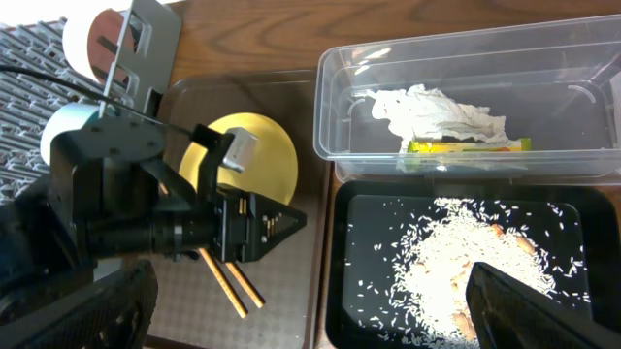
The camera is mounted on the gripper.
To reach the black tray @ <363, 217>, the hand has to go right.
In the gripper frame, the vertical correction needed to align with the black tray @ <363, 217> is 14.2 cm down.
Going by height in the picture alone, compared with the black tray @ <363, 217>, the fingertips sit lower.
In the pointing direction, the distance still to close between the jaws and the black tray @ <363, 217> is 26.3 cm.
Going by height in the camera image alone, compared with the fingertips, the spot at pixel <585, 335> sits lower.
